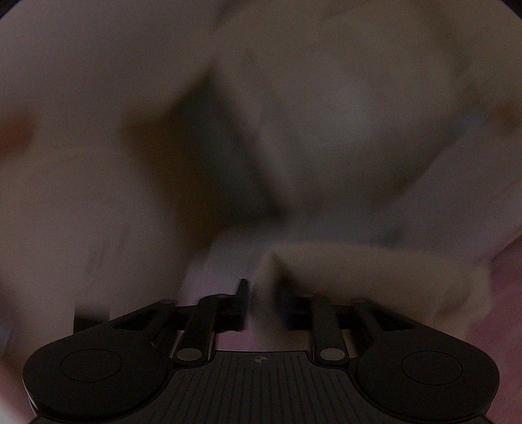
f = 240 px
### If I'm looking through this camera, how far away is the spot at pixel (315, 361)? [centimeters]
6cm.

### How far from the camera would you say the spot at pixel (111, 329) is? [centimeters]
6cm.

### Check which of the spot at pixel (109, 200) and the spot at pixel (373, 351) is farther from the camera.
The spot at pixel (109, 200).

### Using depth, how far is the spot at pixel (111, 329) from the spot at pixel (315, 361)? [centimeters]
6cm.

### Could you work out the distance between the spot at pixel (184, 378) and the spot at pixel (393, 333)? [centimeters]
6cm.

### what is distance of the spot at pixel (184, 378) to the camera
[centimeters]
5cm.

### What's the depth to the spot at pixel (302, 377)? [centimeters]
5cm.

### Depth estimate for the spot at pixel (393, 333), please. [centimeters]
6cm.

